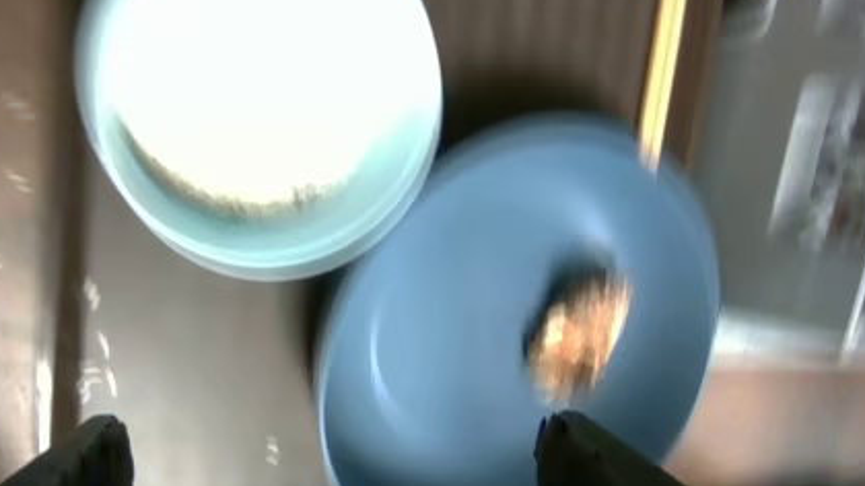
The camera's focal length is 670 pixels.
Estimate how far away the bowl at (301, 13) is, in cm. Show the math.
Actual size ≈ 12.0 cm
Edges: (77, 80), (439, 80)
Apparent size = 439 − 77 = 362 px
Distance = focal length × actual size / apparent size = 670 × 12.0 / 362 = 22.2 cm
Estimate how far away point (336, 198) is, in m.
0.246
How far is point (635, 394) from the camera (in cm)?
33.0
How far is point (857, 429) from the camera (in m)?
0.449
